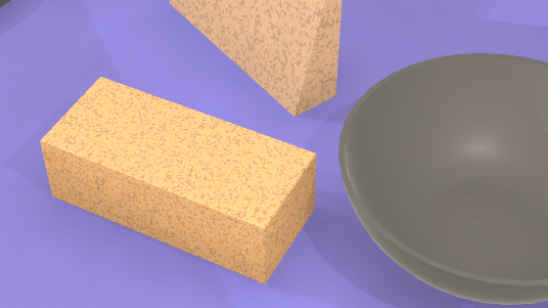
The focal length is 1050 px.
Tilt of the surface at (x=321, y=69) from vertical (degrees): 0°
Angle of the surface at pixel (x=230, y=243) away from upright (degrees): 0°
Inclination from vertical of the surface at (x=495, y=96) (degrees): 26°
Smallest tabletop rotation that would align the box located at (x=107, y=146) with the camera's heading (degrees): 63°
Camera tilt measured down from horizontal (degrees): 45°
